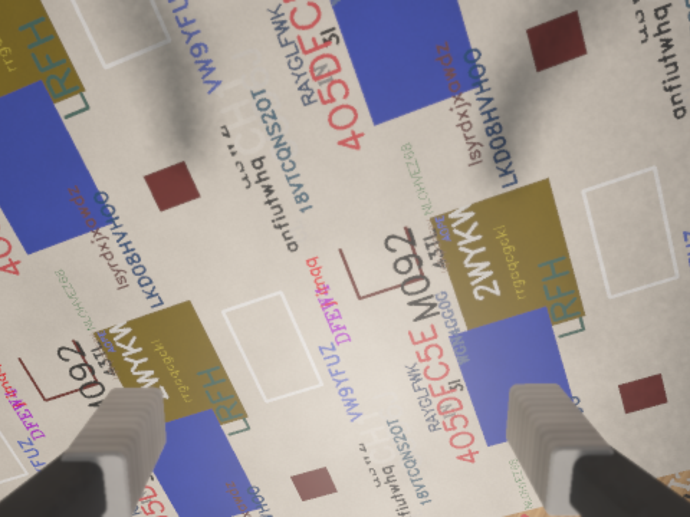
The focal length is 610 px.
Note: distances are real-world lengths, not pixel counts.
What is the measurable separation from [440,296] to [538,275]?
0.096ft

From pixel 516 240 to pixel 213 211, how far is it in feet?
0.292

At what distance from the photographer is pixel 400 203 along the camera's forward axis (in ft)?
0.573

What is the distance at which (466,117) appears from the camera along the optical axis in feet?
0.543

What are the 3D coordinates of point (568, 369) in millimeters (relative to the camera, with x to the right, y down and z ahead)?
(70, 35, 191)

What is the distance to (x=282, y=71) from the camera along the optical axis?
0.163 metres

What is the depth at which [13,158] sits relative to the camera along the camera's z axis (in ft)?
0.573

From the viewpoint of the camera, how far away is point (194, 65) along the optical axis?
0.537ft

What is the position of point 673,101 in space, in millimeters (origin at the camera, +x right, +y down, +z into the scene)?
(87, -42, 162)

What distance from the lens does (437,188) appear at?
0.173 m

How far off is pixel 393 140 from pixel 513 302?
6.1 centimetres

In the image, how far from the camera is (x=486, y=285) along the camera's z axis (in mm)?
182

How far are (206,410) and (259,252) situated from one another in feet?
0.196

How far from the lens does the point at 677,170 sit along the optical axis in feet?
0.552

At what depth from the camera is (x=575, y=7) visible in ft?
0.509

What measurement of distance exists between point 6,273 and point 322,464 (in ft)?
0.391

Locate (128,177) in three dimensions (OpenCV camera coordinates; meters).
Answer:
(-0.062, -0.023, 0.175)
